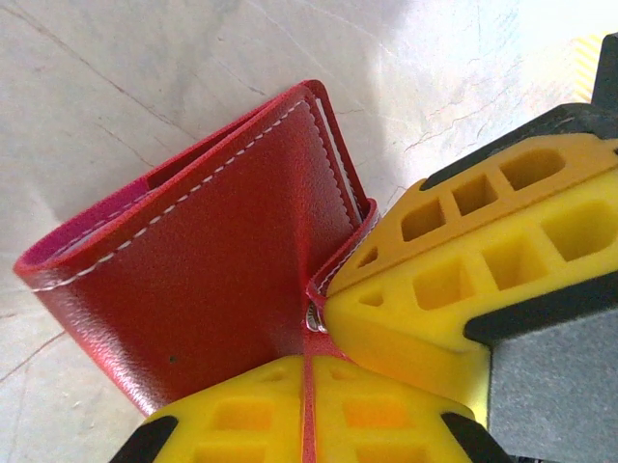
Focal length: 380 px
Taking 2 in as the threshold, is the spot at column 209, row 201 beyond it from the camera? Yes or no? Yes.
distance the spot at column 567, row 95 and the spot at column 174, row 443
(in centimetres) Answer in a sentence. The spot at column 567, row 95 and the spot at column 174, row 443 sit about 48.8 cm from each other.
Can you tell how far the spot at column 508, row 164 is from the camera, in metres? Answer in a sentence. The estimated depth of the spot at column 508, row 164 from the camera is 0.081 m.
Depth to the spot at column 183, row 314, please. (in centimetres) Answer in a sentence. From where the picture was taken, the spot at column 183, row 314 is about 7.1 cm away.
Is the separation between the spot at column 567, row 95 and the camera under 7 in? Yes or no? No.
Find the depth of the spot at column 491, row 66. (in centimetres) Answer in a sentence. From where the picture was taken, the spot at column 491, row 66 is about 22.2 cm away.
